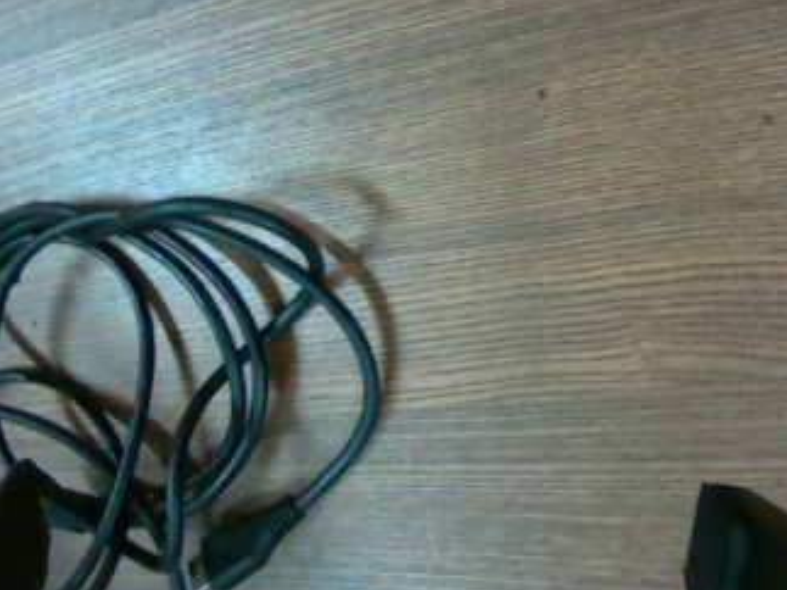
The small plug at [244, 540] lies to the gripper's left.
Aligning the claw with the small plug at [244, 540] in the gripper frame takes 5.1 cm to the left and 15.4 cm down.
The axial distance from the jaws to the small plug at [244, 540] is 14.7 cm.
